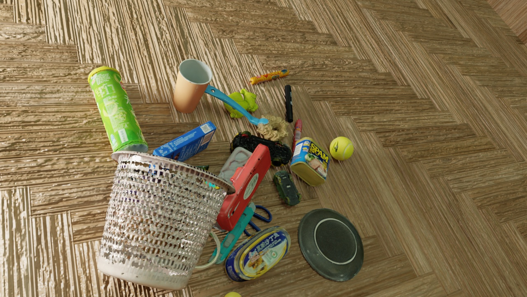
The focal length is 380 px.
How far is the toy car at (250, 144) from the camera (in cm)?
94.1
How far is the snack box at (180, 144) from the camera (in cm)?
83.0
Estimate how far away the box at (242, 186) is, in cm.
82.7
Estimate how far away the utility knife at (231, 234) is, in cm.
79.9
